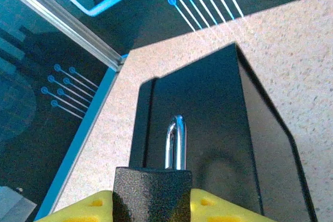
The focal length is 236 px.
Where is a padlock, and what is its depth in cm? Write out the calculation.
Pixel: (152, 208)
Opposite edges: (114, 179), (191, 181)
Apparent size = sqrt((191 - 114)**2 + (181 - 179)**2) = 77 px
Real size ~ 2.8 cm
Depth = focal length * real size / apparent size = 236 * 2.8 / 77 = 8.6 cm
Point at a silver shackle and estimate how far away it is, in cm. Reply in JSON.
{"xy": [175, 142], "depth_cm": 10.8}
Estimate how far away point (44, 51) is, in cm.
63.5
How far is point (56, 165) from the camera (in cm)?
66.8
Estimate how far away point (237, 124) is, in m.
0.128
